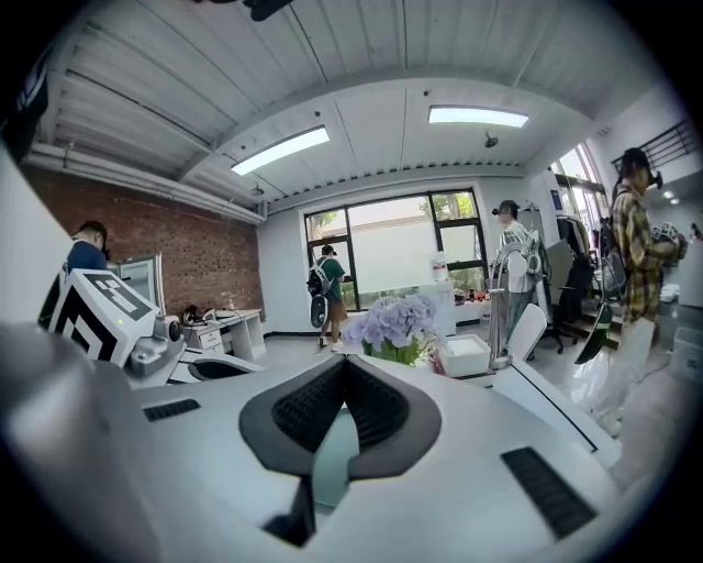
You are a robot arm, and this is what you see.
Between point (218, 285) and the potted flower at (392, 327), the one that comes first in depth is the potted flower at (392, 327).
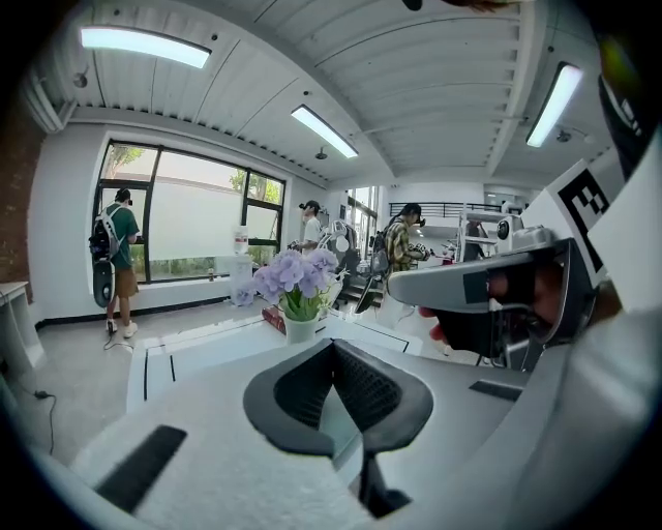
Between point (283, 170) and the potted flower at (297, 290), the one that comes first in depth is the potted flower at (297, 290).
